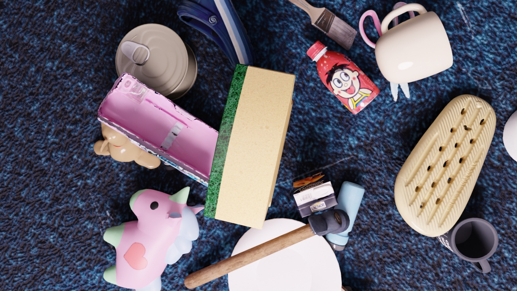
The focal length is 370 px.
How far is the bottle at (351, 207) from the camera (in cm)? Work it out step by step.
Edges: (355, 183), (333, 249)
Real size ≈ 12.4 cm
Apparent size = √((355 - 333)² + (249 - 183)²) = 70 px
Depth = focal length · real size / apparent size = 370 · 12.4 / 70 = 65.5 cm
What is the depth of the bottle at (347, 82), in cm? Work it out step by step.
Edges: (311, 45), (368, 104)
Real size ≈ 14.1 cm
Apparent size = √((368 - 311)² + (104 - 45)²) = 82 px
Depth = focal length · real size / apparent size = 370 · 14.1 / 82 = 63.6 cm
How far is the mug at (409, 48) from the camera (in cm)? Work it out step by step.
Edges: (411, 3), (411, 82)
Real size ≈ 12.7 cm
Apparent size = 82 - 3 = 79 px
Depth = focal length · real size / apparent size = 370 · 12.7 / 79 = 59.5 cm
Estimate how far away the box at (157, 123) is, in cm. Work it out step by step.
Edges: (106, 95), (212, 163)
Real size ≈ 20.3 cm
Apparent size = √((212 - 106)² + (163 - 95)²) = 126 px
Depth = focal length · real size / apparent size = 370 · 20.3 / 126 = 59.6 cm
